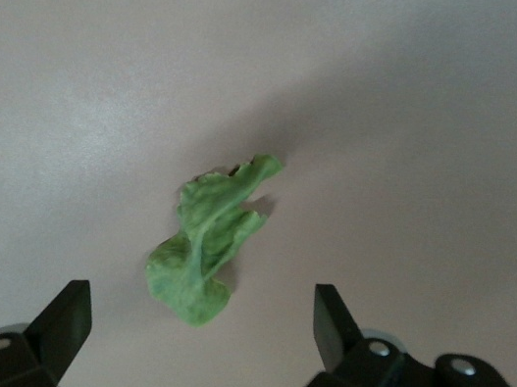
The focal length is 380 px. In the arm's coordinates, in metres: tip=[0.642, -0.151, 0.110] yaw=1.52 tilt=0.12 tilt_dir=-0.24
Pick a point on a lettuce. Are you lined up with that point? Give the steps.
Lettuce: pixel (209, 243)
Going straight down, the gripper lands at: (213, 230)
Gap right in the image: about -0.003 m
Gap up in the image: about -0.007 m
Image right, in the arm's axes = (cos(yaw), sin(yaw)) = (cos(1.52), sin(1.52)) = (0.051, 0.999)
Image up, in the arm's axes = (-sin(yaw), cos(yaw)) = (-0.999, 0.051)
Move = gap right * image right + gap up * image up = -0.003 * (0.051, 0.999) + (-0.007) * (-0.999, 0.051) = (0.007, -0.003) m
Goal = tip + move = (0.642, -0.151) + (0.007, -0.003) = (0.649, -0.154) m
Distance to move = sqrt(0.007^2 + (-0.003)^2) = 0.008 m
Lined up (within 0.02 m)? 0.008 < 0.02, so yes
